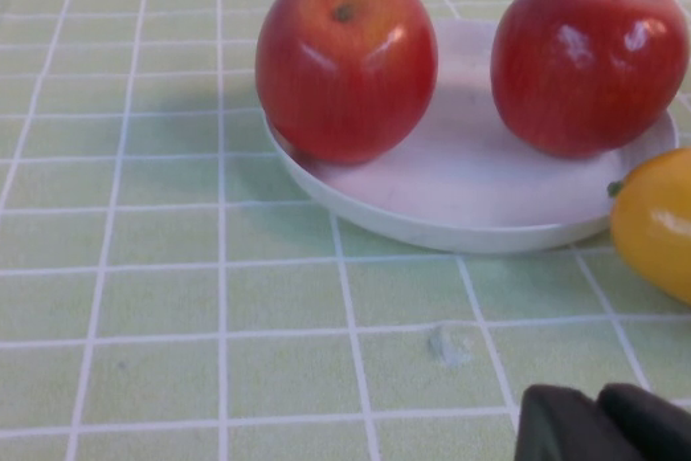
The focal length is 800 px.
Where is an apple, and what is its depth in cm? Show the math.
Location: (347, 62)
Opposite edges: (256, 64), (437, 64)
Size in the image = 437 - 256 = 181 px
Physical size ≈ 7.7 cm
Distance from the camera = focal length * physical size / size in the image = 800 * 7.7 / 181 = 34.0 cm
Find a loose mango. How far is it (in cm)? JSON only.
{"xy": [665, 225], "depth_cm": 28.3}
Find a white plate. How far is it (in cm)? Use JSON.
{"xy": [467, 191], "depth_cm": 35.4}
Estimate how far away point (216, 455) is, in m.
0.254
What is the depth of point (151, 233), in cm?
33.7
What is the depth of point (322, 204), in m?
0.338
